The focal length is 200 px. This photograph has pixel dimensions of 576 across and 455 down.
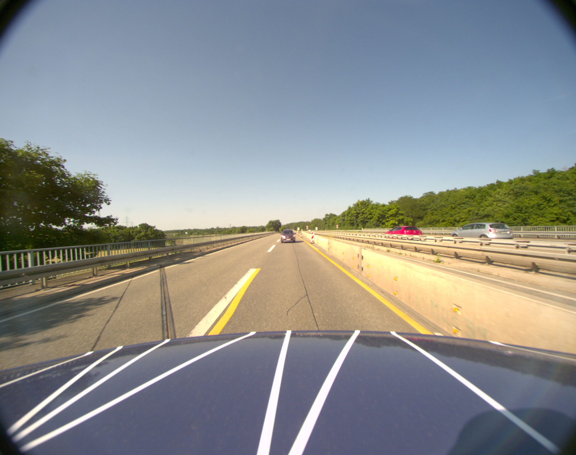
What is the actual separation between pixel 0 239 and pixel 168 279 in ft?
18.4

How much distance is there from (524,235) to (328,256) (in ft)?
42.0

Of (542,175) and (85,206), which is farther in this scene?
(542,175)

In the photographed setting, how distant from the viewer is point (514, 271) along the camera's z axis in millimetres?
6651

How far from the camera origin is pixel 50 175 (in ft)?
27.3

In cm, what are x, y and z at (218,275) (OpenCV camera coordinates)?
(-266, 170, 757)

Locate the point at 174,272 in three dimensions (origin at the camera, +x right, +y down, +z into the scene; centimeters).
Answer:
(-466, 173, 824)

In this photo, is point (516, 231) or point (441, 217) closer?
point (516, 231)

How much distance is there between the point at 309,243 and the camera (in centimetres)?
2297

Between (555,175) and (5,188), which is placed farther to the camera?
(555,175)

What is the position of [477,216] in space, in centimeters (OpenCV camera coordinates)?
(3763, -260, 4041)

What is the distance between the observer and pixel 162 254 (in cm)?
971

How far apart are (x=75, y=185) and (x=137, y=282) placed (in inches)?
238

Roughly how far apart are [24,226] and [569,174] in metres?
64.0

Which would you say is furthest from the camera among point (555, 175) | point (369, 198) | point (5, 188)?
point (369, 198)

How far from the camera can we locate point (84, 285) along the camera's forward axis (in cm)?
611

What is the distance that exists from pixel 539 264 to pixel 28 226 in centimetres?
1643

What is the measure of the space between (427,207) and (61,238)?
2983 inches

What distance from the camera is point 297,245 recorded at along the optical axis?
797 inches

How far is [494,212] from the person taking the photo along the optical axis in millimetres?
35873

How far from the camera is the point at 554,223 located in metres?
28.8

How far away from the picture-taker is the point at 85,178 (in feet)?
34.4

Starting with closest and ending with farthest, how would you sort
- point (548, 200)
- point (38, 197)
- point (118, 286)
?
point (118, 286), point (38, 197), point (548, 200)
